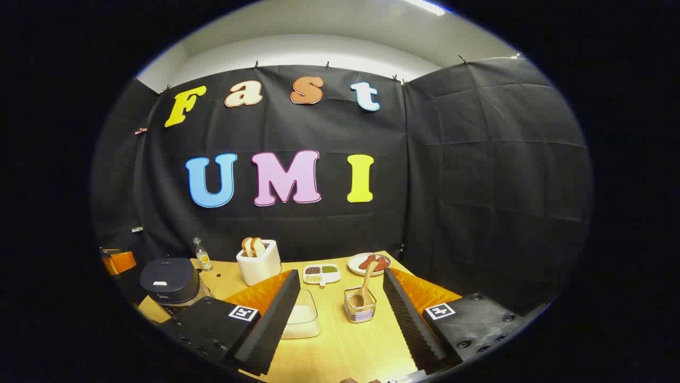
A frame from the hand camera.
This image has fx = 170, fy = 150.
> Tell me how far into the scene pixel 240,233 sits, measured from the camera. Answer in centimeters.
78.3 cm
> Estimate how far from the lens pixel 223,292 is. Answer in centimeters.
44.1 cm
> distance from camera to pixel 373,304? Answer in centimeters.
35.6 cm
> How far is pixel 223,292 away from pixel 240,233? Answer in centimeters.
40.5 cm
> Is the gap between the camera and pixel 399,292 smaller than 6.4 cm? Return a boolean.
False
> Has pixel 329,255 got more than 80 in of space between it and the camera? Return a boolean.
False
